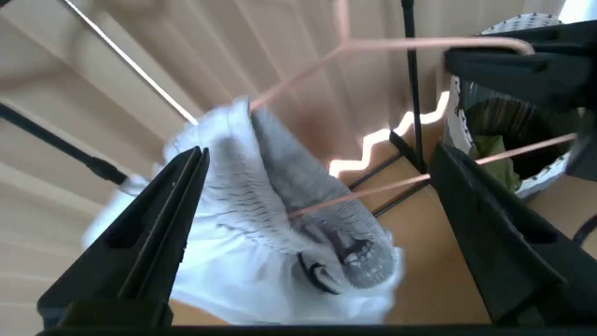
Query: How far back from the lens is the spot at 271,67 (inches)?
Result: 33 inches.
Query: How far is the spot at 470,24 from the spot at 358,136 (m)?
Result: 0.54 meters.
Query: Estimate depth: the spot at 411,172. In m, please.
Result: 1.23 meters.
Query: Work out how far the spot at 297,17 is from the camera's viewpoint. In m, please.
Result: 0.76 meters.
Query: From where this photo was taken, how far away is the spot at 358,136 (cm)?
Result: 123 centimeters.
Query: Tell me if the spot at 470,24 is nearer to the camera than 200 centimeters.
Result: Yes.
